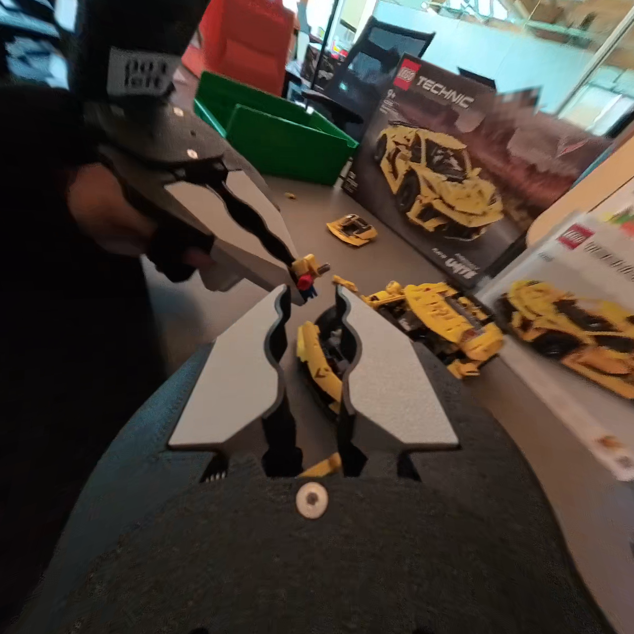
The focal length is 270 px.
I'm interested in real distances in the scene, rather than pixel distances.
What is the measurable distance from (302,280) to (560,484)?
33.5cm

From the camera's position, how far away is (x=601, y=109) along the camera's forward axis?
3.01m

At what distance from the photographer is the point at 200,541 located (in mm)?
45

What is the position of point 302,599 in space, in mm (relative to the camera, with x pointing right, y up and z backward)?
(-2, -41, -39)

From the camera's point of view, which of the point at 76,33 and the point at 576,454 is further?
the point at 576,454

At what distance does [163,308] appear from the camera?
0.780 feet

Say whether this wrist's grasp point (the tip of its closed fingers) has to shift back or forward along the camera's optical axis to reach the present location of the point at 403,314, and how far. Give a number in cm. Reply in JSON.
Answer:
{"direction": "forward", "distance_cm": 15.6}

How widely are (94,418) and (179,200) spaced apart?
0.13m

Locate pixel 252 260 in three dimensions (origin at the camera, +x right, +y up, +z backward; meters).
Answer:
(-0.038, 0.033, -0.158)

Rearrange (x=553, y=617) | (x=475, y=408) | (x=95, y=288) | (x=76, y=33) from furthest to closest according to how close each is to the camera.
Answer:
(x=95, y=288), (x=76, y=33), (x=475, y=408), (x=553, y=617)

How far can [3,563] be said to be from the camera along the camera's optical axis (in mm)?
105

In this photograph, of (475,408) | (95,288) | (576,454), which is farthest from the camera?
(576,454)

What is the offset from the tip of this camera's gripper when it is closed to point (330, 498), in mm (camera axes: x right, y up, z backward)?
(3, -50, 102)

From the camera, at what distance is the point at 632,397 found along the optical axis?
30.5cm

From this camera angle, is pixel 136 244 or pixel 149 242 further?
pixel 136 244

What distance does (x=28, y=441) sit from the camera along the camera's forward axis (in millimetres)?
132

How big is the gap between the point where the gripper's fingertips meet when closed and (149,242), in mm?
108

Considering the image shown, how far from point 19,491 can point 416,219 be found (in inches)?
24.17

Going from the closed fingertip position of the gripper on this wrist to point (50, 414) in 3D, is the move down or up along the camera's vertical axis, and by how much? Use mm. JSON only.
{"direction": "down", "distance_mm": 67}

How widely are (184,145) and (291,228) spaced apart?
0.27 m

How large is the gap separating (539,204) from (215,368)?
0.54 m

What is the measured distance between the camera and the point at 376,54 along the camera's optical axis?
1.13 meters

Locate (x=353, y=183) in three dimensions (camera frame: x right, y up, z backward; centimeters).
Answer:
(8.6, 31.5, -62.7)

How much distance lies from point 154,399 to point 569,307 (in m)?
0.46

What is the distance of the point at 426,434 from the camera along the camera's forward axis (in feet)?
0.21

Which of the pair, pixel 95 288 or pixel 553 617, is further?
pixel 95 288

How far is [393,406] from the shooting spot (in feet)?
0.23
